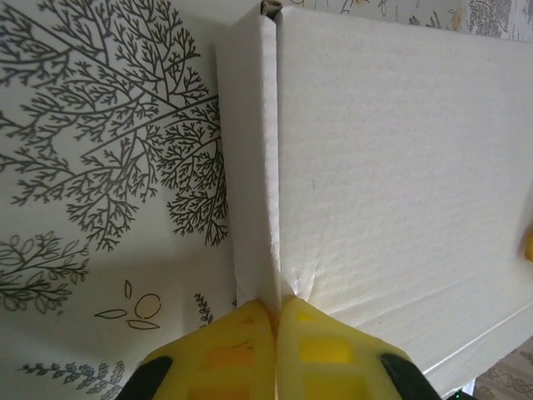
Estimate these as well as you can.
How far off is the paper box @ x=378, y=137 from whoever took this picture?
A) 19.2 centimeters
B) 13.5 centimeters
C) 9.5 centimeters
D) 27.2 centimeters
Answer: C) 9.5 centimeters
Sideways move to line up with the paper box, please.
A) left by 3.0 centimeters
B) right by 3.0 centimeters
Answer: B) right by 3.0 centimeters
vertical distance from gripper axis to the paper box (end-effector frame)?
A) down by 4.7 centimeters
B) up by 4.7 centimeters
Answer: B) up by 4.7 centimeters
